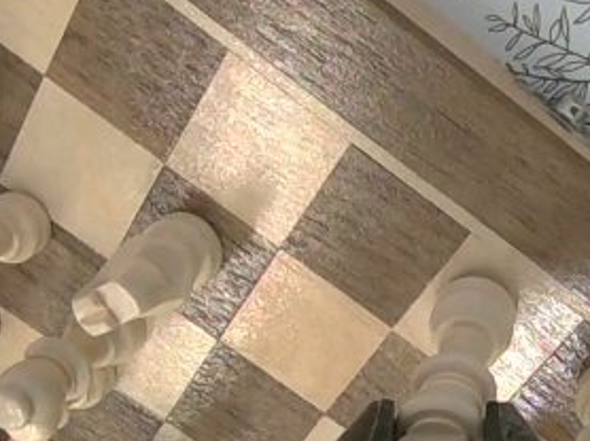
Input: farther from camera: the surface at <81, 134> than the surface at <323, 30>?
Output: Yes
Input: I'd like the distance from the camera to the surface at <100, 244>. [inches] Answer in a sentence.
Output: Along the camera's viewing axis, the surface at <100, 244> is 8.0 inches out.
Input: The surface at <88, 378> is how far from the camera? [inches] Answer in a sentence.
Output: The distance between the lens and the surface at <88, 378> is 7.3 inches.
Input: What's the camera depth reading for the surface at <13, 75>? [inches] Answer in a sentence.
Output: The distance from the camera to the surface at <13, 75> comes out to 7.7 inches.
